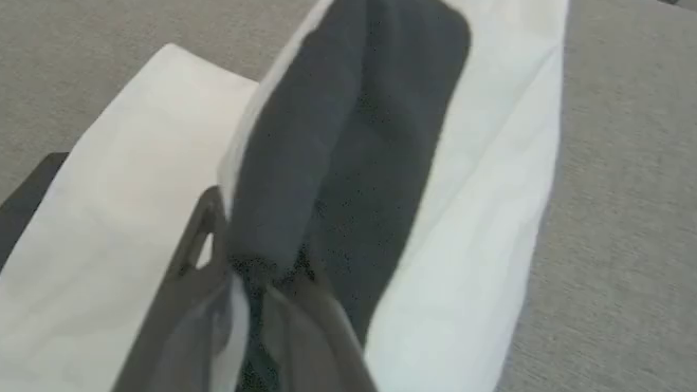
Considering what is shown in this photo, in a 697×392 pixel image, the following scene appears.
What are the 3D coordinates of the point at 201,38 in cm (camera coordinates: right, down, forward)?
(-8.5, -9.4, 29.5)

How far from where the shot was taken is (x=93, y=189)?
0.727 ft

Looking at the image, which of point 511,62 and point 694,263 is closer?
point 511,62

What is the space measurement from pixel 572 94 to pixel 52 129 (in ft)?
0.925

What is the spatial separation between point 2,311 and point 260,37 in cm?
20.1

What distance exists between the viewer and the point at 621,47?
1.119ft

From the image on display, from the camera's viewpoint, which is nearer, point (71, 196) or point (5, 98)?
point (71, 196)

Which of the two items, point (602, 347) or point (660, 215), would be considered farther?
point (660, 215)

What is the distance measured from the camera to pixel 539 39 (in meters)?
0.155

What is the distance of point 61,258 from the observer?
0.210 meters

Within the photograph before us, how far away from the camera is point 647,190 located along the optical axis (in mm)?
286

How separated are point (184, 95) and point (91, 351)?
0.131 metres

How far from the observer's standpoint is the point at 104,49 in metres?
0.283

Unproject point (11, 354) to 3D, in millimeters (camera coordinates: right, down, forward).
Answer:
(-138, 67, 196)

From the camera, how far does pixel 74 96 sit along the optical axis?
26.3 centimetres

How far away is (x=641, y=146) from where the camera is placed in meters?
0.300

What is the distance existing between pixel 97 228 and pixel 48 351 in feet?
0.178

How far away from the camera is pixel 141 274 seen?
0.213 metres

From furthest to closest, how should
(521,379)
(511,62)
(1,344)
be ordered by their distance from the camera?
(521,379) → (1,344) → (511,62)

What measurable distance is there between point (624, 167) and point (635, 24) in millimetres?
119

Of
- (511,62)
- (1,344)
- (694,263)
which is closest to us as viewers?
(511,62)

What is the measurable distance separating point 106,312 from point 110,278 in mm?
14

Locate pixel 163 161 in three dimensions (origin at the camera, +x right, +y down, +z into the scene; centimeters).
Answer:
(-8.7, -1.6, 23.6)
